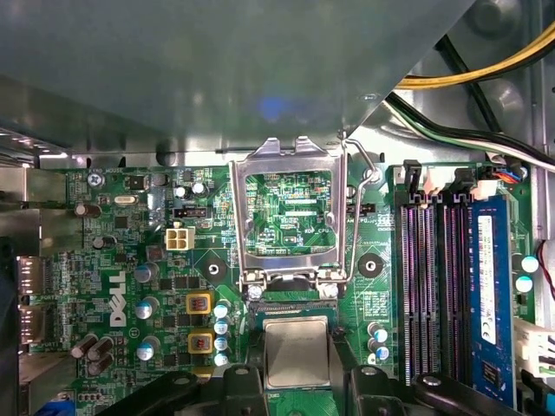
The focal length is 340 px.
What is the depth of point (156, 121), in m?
0.119
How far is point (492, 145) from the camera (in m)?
0.162
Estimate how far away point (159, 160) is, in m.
0.170
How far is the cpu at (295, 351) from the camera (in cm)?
15.5
